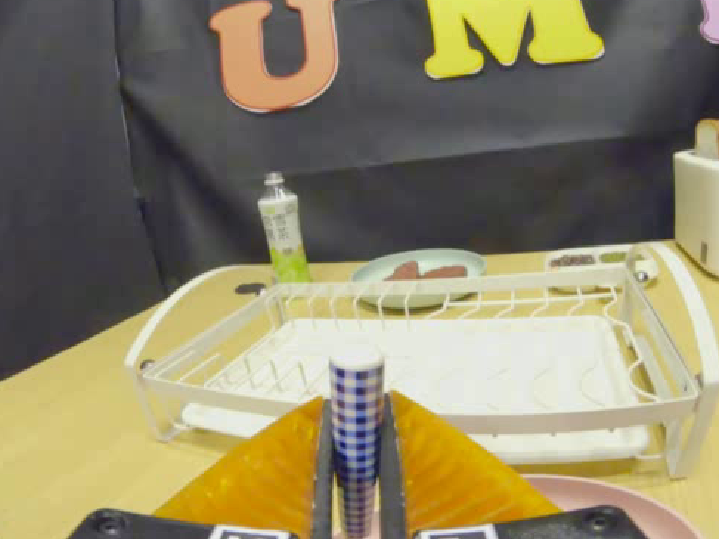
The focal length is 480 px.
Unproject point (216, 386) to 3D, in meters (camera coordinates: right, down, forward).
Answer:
(-0.133, 0.129, 0.423)

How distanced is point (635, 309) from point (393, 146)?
0.603m

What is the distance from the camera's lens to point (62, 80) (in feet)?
2.645

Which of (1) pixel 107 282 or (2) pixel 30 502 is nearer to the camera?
(2) pixel 30 502

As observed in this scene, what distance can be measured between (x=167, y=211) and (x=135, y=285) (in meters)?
0.214

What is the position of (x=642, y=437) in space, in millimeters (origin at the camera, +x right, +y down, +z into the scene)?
(184, 135, 255)

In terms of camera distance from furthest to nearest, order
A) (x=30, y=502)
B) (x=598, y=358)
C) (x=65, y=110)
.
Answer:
(x=65, y=110)
(x=598, y=358)
(x=30, y=502)

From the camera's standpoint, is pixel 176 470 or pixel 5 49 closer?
pixel 176 470

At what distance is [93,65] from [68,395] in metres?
0.859

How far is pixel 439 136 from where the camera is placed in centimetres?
84.6

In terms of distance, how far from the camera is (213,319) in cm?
65.5

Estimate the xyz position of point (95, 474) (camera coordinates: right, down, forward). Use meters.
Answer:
(-0.215, 0.203, 0.313)

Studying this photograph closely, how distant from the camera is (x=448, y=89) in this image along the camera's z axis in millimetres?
815

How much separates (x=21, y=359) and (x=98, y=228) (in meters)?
0.377

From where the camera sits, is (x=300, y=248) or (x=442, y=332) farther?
(x=300, y=248)

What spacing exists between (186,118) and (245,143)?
0.538 feet

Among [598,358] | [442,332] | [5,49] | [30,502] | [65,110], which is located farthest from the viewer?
[65,110]

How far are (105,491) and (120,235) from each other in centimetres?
83.0

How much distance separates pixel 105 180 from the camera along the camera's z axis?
0.946 metres

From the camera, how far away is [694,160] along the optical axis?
53.2 cm

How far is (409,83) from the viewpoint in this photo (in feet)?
2.728

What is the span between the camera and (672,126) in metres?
0.706

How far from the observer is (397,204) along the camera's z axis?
2.976ft
